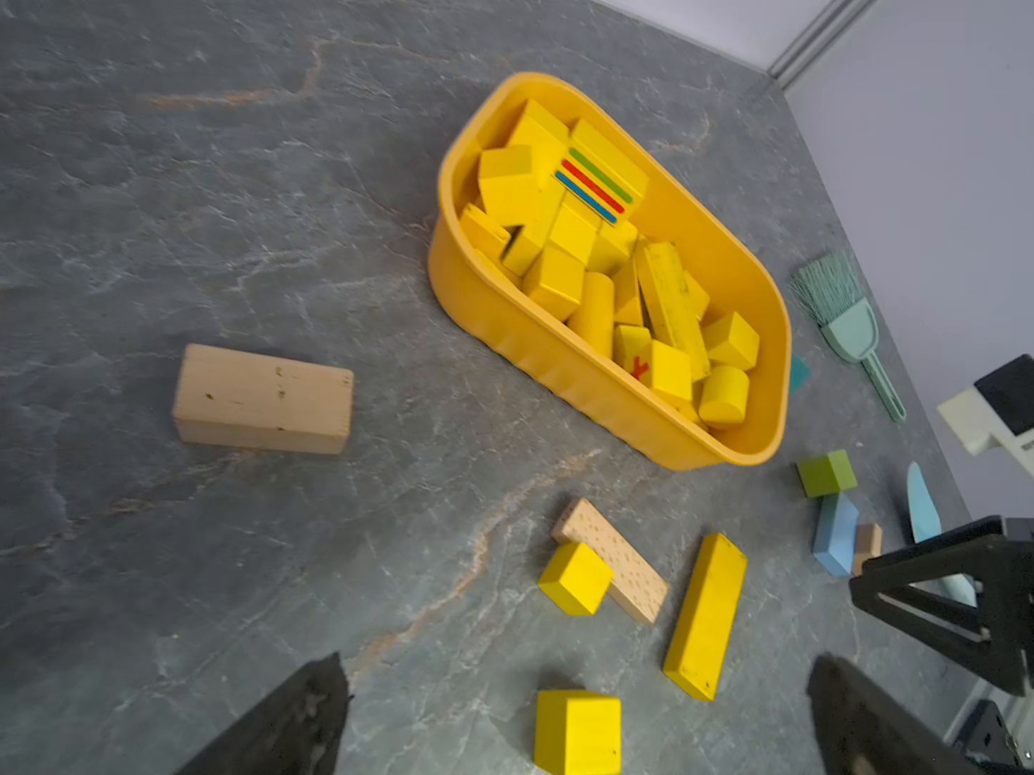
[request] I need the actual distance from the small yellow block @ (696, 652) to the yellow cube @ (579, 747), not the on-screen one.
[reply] It's about 9.9 cm.
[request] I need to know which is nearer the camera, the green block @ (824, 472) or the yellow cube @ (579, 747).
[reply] Looks like the yellow cube.
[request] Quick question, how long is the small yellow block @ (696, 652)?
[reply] I'd guess 9.3 cm.
